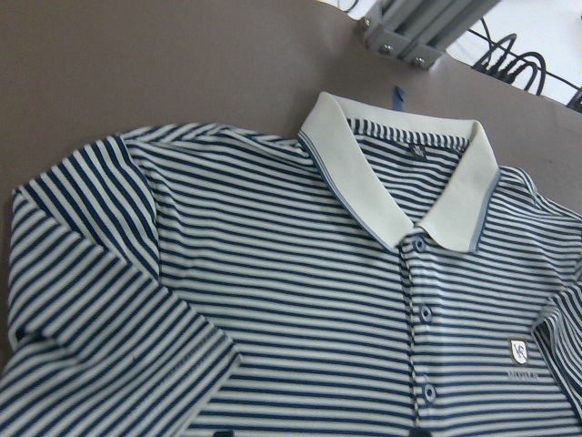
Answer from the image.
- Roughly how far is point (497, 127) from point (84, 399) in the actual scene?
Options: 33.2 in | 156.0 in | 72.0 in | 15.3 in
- 15.3 in
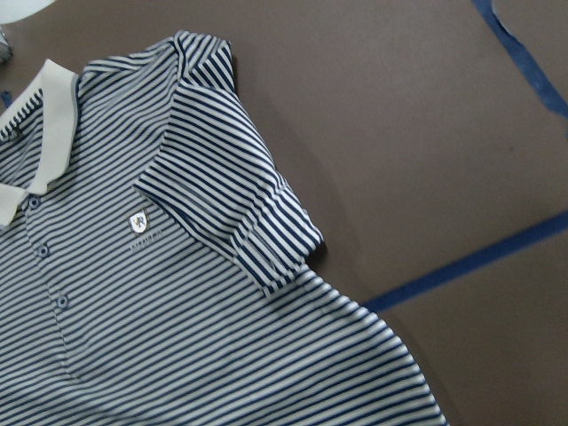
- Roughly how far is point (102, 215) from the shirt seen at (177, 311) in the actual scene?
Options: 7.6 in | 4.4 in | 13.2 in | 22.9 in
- 4.4 in
